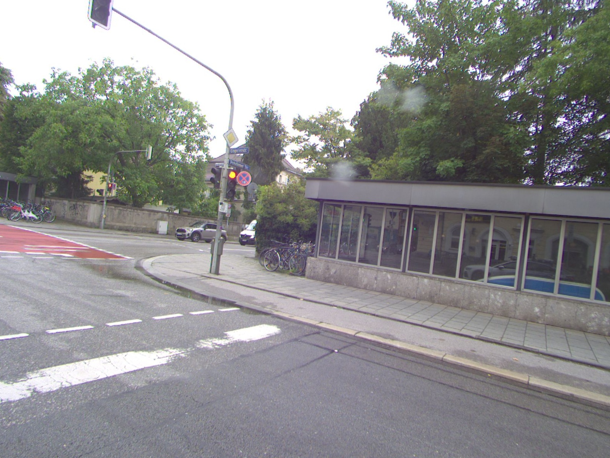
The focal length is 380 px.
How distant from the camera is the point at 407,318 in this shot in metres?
7.65

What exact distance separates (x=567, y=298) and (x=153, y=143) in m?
30.2

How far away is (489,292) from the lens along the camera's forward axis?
909cm

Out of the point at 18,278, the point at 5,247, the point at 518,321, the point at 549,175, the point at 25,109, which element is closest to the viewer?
the point at 18,278

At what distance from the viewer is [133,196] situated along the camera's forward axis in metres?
32.2

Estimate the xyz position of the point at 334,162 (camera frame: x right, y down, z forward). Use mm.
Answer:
(1735, -3719, 21890)

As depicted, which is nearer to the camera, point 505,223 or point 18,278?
point 18,278

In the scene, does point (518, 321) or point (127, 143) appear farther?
point (127, 143)

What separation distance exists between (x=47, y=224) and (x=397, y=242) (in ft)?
75.6

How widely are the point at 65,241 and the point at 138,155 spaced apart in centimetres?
1714

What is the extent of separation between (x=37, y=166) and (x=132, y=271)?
24080mm

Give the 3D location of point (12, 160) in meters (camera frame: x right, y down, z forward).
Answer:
(-26.06, -5.83, 34.54)

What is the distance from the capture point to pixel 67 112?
2493cm

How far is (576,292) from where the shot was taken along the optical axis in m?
8.45

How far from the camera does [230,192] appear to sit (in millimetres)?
11078

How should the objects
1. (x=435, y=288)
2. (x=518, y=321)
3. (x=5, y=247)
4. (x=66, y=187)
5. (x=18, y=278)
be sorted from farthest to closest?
(x=66, y=187), (x=5, y=247), (x=435, y=288), (x=518, y=321), (x=18, y=278)

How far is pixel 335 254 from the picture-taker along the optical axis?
44.7ft

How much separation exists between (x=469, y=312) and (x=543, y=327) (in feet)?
5.04

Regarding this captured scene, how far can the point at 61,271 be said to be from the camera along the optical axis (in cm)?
896

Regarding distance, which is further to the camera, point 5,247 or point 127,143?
point 127,143

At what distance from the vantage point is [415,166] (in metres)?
12.7

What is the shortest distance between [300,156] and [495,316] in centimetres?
1693

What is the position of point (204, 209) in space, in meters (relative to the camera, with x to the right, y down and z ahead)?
(-9.74, -1.79, 37.09)
